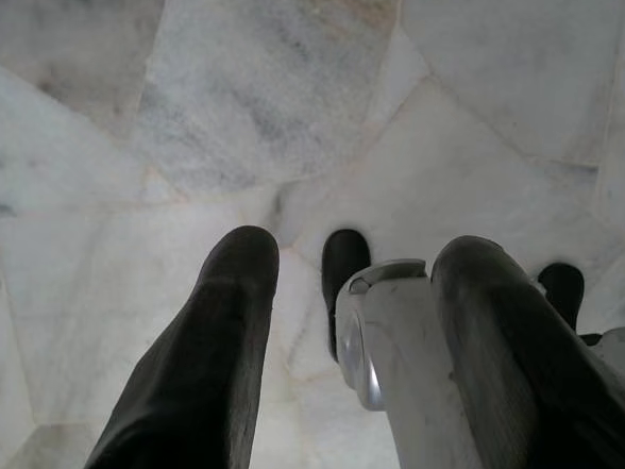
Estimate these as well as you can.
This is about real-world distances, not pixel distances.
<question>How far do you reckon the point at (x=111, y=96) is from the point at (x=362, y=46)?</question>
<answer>37.0 cm</answer>
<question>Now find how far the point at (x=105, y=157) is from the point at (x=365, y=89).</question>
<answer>39.1 cm</answer>
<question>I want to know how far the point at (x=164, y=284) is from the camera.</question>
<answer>65.3 cm</answer>
